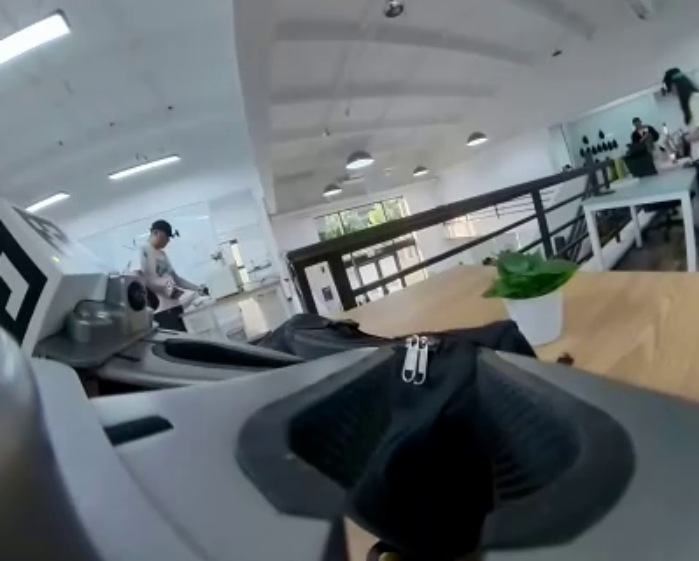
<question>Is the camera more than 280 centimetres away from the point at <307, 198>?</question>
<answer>Yes</answer>
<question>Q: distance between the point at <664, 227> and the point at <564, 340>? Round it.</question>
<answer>roughly 332 centimetres</answer>
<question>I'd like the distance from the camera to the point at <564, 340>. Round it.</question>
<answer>34 centimetres or so.</answer>
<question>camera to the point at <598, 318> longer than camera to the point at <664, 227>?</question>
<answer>No</answer>
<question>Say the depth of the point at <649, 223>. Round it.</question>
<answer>Around 177 centimetres.</answer>
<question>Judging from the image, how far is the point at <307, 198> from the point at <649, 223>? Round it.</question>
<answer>It's about 650 centimetres.</answer>
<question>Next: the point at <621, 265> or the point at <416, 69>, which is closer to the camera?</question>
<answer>I'd say the point at <621, 265>.</answer>
